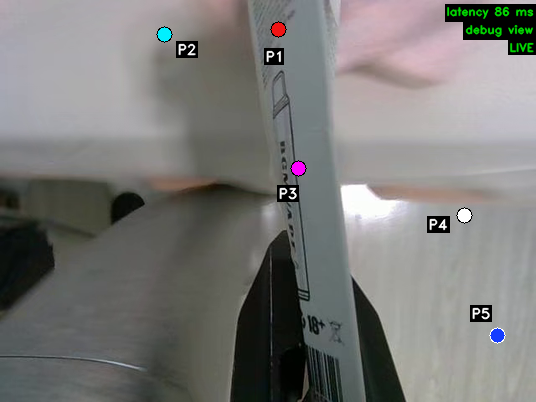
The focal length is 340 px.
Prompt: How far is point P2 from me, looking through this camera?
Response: 155 millimetres

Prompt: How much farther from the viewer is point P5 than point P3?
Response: 529 millimetres

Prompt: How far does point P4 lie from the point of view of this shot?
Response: 590 millimetres

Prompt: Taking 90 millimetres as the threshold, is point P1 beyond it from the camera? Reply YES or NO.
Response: NO

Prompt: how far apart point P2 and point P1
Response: 111 millimetres

